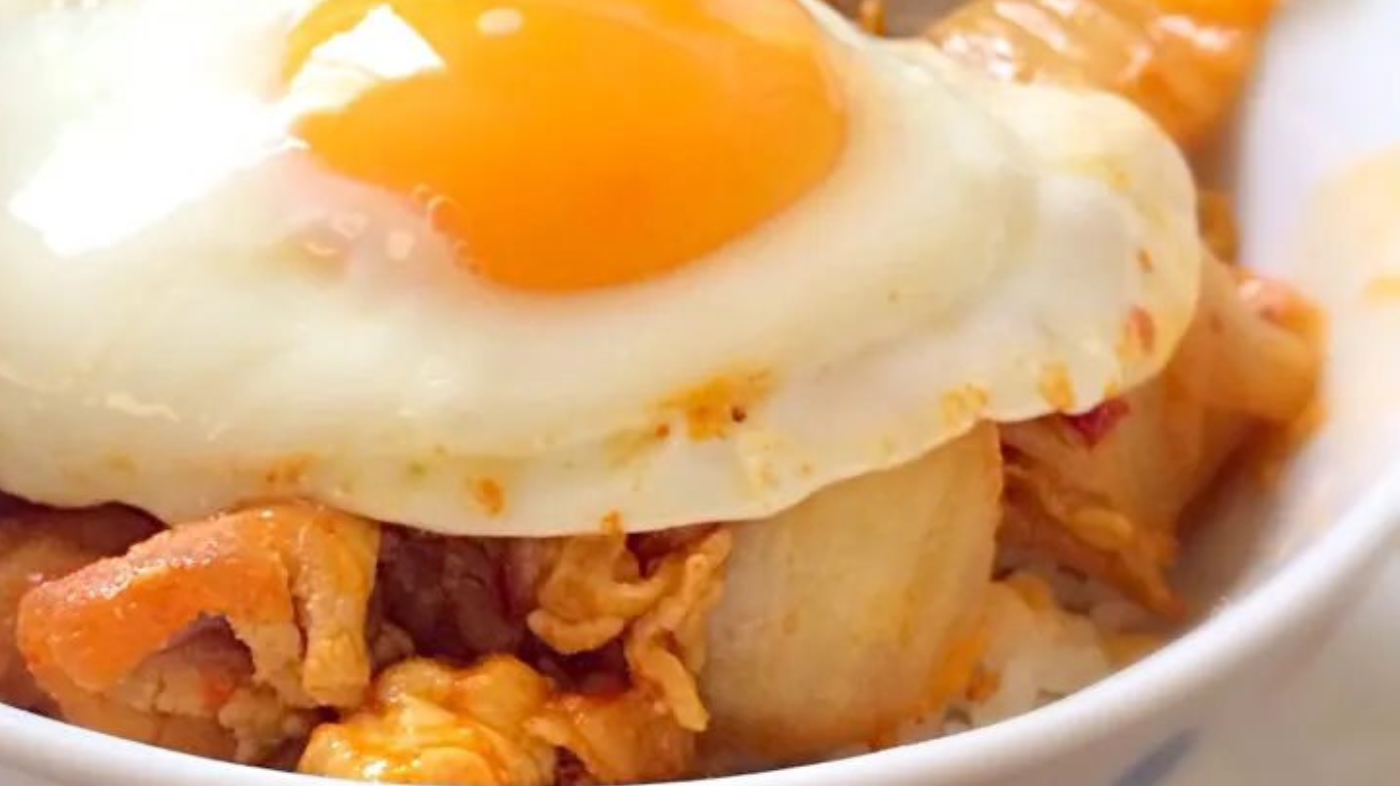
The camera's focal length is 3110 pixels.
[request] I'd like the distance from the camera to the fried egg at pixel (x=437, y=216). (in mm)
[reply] 219 millimeters
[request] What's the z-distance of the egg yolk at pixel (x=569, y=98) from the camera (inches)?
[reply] 8.8 inches
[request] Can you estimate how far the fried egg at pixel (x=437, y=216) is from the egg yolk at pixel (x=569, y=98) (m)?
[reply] 0.013 meters
